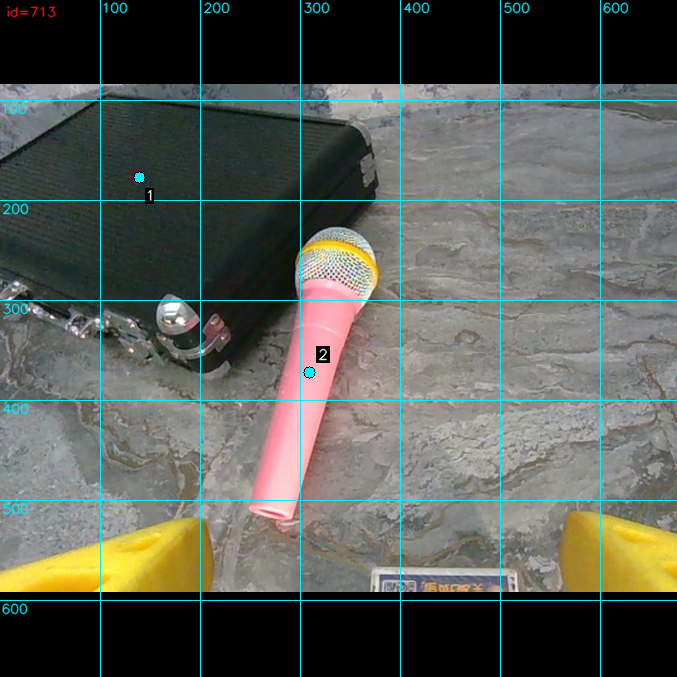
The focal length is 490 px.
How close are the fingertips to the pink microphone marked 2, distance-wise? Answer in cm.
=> 17.5
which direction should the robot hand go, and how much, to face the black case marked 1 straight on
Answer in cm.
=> left 17.0, up 3.8
